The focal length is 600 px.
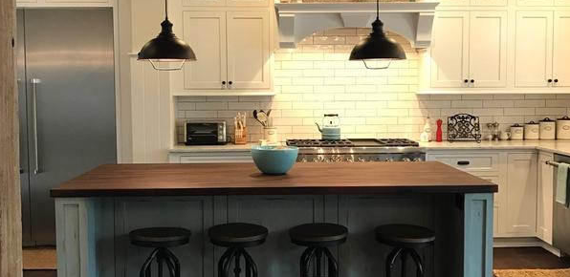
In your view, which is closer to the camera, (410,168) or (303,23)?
(410,168)

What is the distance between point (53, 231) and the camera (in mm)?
5393

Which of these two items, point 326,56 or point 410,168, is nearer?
point 410,168

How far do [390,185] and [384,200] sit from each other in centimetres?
45

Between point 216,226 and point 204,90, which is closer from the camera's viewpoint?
point 216,226

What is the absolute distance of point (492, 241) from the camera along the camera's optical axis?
3078mm

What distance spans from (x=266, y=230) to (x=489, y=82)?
321 centimetres

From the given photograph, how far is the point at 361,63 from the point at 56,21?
2785mm

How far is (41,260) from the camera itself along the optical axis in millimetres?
5033

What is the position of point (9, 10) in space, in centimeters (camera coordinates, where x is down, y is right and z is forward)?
(-31, -67, 146)

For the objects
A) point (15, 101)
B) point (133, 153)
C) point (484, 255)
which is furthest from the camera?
point (133, 153)

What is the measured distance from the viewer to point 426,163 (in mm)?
3793

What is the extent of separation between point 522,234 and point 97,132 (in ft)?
12.7

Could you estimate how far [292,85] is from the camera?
568cm

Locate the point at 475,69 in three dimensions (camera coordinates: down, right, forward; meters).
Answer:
(-0.62, 1.72, 5.39)

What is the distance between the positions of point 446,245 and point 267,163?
112cm

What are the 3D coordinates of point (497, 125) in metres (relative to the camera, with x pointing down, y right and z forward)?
(-0.12, 2.05, 5.77)

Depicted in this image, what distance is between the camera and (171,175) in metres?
3.32

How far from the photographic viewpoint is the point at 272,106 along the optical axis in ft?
18.7

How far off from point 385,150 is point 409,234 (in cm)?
203

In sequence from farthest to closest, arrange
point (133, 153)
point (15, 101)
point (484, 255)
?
1. point (133, 153)
2. point (484, 255)
3. point (15, 101)

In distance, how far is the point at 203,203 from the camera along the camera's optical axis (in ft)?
10.8

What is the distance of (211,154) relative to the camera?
5.13 metres
